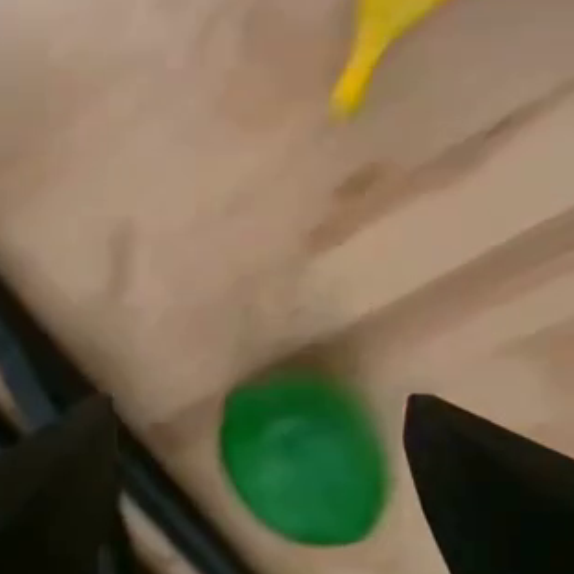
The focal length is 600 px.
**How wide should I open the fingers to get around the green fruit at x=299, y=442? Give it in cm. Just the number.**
6.3

